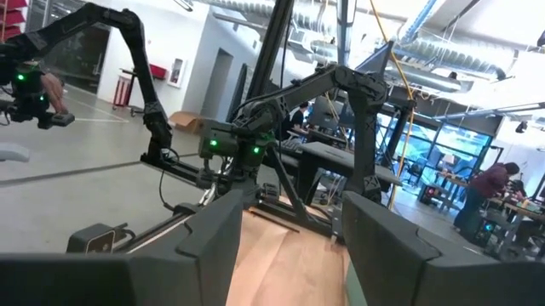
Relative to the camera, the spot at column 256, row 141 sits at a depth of 546mm.
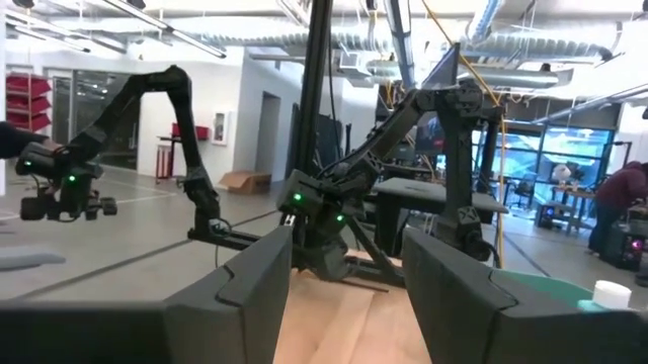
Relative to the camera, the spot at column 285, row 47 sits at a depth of 4832mm.
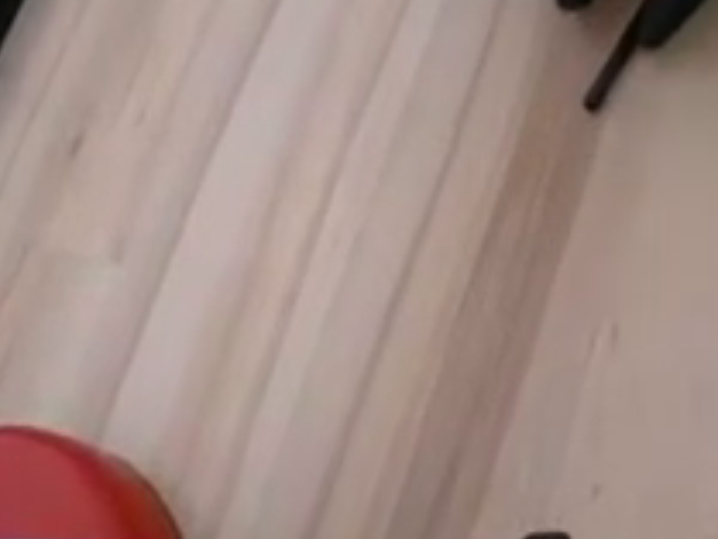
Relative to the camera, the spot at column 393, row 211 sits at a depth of 372mm.
